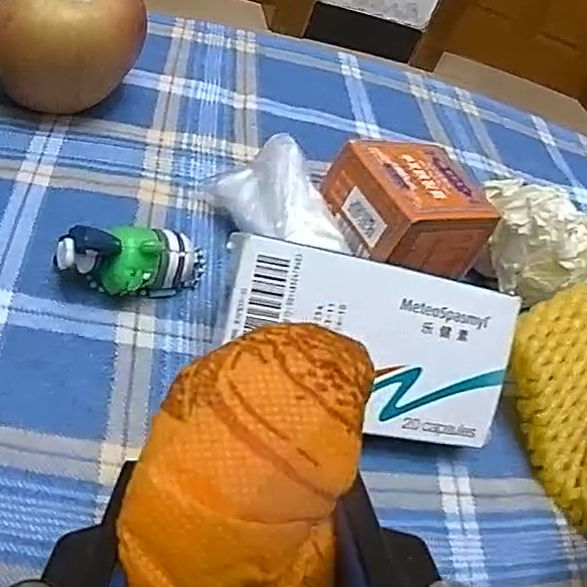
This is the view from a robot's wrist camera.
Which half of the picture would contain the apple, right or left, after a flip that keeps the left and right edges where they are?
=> Left.
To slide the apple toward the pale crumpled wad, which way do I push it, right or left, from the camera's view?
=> Right.
